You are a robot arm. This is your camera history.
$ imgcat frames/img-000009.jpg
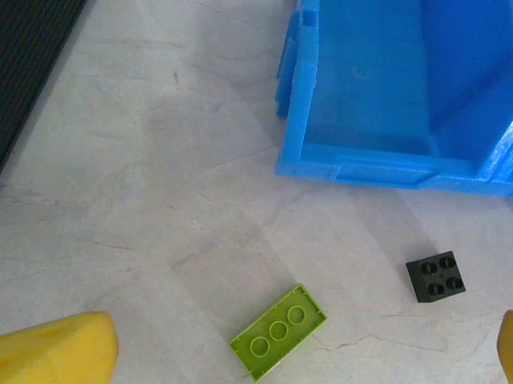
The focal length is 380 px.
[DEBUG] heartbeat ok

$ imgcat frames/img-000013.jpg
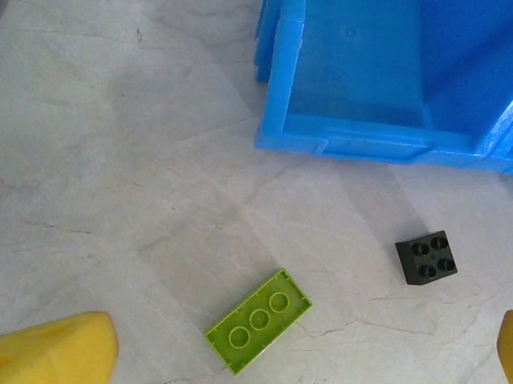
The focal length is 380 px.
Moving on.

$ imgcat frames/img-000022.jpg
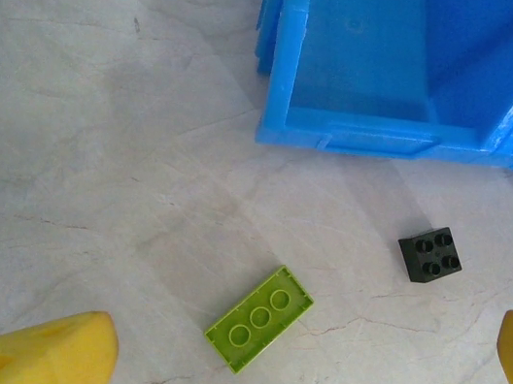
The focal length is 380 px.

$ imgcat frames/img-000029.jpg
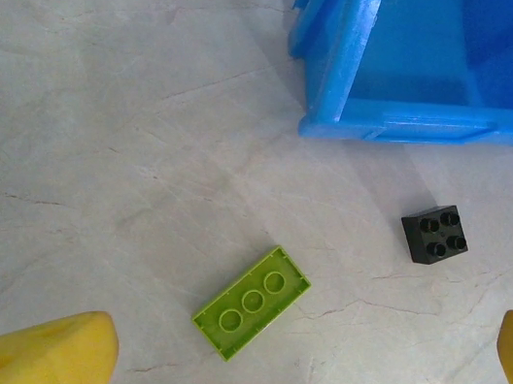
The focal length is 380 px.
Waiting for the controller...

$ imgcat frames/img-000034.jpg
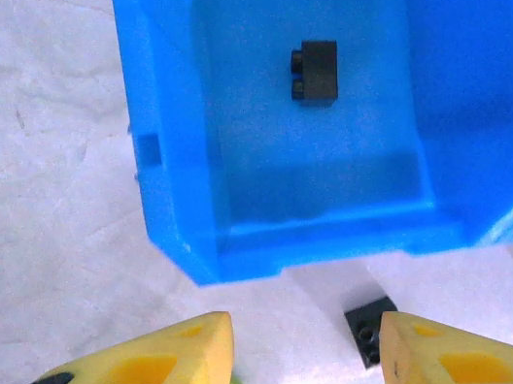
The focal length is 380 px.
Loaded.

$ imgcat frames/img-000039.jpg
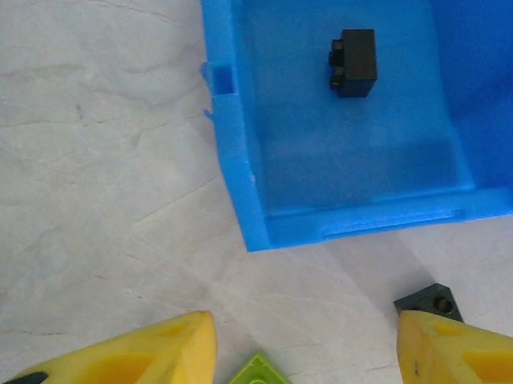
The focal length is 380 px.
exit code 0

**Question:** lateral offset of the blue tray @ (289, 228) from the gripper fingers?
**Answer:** 0.7 centimeters left

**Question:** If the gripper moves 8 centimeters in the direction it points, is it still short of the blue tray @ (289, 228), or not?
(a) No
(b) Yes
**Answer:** b

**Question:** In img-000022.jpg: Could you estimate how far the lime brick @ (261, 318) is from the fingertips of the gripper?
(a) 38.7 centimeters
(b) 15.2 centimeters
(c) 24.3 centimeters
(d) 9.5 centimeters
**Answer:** b

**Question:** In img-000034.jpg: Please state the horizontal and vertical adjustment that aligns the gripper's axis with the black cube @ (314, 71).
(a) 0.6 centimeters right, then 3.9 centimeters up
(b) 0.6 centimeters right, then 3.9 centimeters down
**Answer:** a

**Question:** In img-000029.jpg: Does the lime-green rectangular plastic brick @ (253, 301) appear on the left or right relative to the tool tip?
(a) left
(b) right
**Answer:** a

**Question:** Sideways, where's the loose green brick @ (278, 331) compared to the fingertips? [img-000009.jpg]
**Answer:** 1.8 centimeters left

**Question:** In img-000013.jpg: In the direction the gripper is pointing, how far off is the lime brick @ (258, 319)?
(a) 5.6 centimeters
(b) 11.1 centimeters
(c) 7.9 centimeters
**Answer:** b

